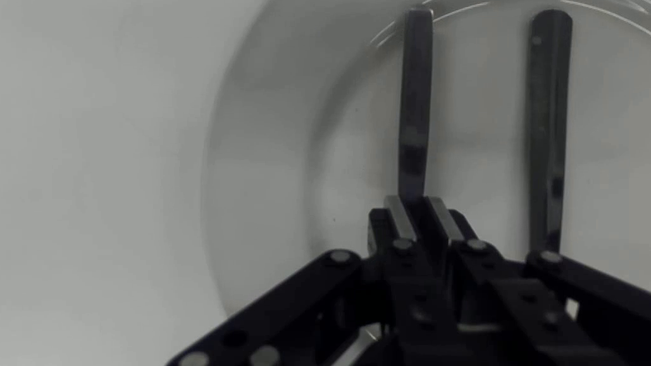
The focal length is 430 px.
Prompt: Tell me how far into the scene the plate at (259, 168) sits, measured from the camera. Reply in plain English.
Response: From the lens, the plate at (259, 168) is about 19.7 cm away.

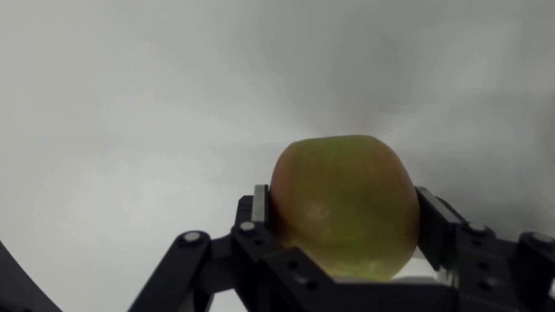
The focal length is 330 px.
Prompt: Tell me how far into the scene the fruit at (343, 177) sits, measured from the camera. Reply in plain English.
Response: From the lens, the fruit at (343, 177) is about 13.4 cm away.

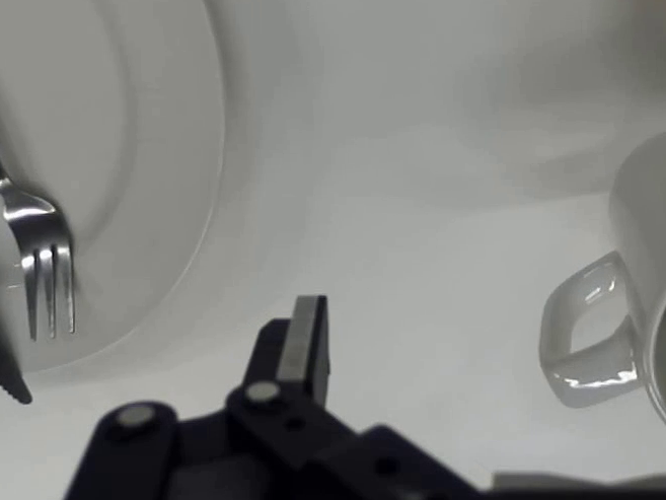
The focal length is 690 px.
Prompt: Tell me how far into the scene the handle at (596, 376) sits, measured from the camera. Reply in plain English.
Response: From the lens, the handle at (596, 376) is about 21.4 cm away.

